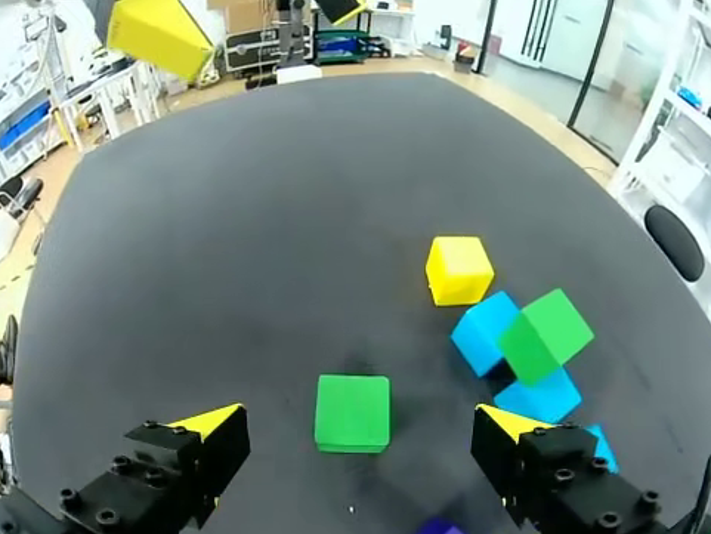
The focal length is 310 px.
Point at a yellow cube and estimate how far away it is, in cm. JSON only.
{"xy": [458, 269], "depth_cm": 16.6}
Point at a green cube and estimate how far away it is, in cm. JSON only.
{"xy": [354, 406], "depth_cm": 12.0}
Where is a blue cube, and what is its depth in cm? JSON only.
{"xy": [482, 326], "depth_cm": 14.8}
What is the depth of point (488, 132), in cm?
34.6
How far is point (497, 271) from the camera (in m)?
0.208
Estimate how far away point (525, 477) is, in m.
0.064
